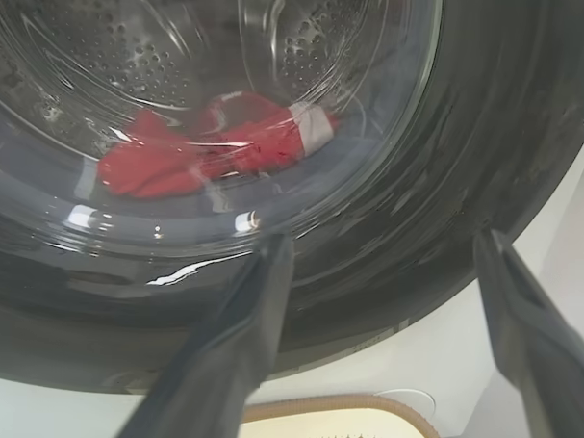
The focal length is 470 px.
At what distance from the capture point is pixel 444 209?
27.8cm

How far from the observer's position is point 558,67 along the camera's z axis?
8.45 inches

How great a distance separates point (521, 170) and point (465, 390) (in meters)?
0.30

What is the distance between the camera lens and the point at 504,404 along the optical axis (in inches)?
22.48

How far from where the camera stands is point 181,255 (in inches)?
13.00

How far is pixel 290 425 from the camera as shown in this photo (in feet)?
1.42

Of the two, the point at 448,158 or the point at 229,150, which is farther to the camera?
the point at 229,150

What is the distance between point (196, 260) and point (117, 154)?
0.10m

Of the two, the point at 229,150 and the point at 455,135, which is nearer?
the point at 455,135

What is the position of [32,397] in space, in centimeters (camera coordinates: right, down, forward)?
(-18.6, 12.8, 39.0)

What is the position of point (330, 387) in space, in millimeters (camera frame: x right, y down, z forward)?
(35, 148, 430)

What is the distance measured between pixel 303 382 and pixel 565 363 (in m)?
0.38

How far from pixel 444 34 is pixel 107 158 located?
242 millimetres

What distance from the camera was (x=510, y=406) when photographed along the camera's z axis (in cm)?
56.8

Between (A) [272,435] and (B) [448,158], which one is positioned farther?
(A) [272,435]

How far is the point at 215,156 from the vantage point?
1.173ft

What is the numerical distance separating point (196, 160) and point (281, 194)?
70mm

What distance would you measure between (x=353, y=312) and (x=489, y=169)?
5.00 inches

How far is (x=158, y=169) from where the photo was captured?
0.35 metres

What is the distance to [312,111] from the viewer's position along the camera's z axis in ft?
1.11

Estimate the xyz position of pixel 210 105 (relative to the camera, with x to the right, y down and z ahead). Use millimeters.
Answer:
(-59, -83, 353)
